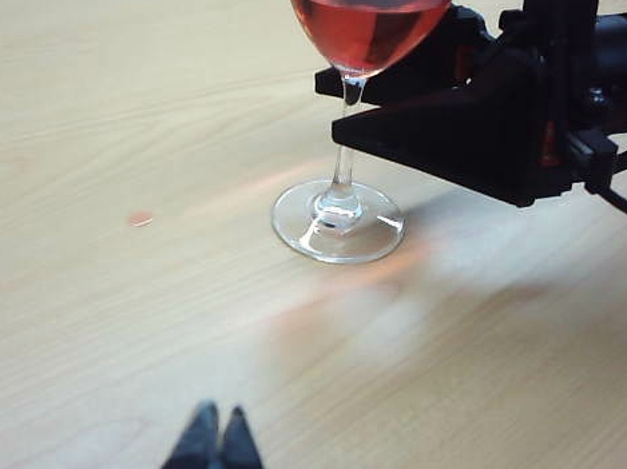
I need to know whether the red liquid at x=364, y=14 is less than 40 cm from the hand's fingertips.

yep

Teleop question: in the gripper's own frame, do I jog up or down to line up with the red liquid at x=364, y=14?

up

